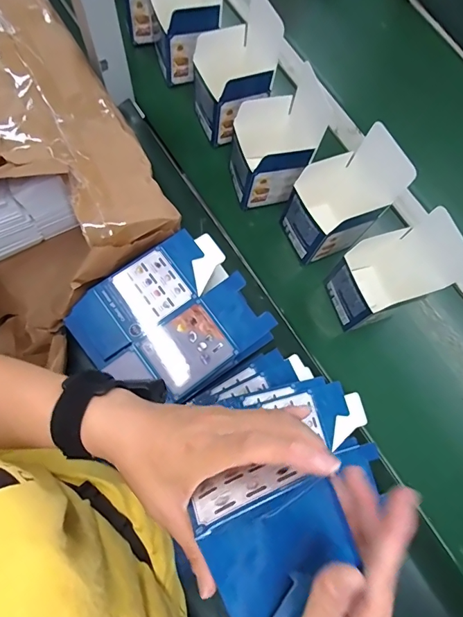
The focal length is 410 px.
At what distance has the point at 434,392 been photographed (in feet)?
1.898

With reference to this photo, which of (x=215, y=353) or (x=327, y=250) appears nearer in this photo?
(x=215, y=353)

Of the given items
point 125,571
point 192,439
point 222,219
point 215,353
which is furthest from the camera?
point 222,219

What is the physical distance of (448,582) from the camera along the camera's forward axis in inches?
19.34

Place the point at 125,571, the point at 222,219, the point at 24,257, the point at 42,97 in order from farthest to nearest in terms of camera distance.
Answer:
the point at 222,219 → the point at 24,257 → the point at 42,97 → the point at 125,571

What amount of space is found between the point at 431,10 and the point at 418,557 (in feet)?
2.785

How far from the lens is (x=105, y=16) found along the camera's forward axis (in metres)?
0.495

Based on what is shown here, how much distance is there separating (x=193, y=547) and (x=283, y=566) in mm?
55

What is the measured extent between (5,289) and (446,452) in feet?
2.097

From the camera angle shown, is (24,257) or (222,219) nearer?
(24,257)

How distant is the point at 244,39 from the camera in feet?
1.836

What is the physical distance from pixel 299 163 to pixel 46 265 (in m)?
0.364

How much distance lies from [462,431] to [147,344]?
1.426 ft

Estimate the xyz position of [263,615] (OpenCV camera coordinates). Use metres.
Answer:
(0.018, 0.177, 0.237)

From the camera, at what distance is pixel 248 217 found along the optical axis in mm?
608

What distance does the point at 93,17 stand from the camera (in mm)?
489

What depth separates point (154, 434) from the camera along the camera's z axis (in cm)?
25.4

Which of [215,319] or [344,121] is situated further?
[344,121]

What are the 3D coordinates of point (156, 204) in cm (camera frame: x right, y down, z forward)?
(-8.7, -12.2, 47.9)

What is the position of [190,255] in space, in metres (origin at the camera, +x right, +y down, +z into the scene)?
(-0.049, -0.063, 0.484)

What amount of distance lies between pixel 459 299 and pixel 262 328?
0.322m

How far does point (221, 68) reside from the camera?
0.591m

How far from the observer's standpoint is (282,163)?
0.519 metres
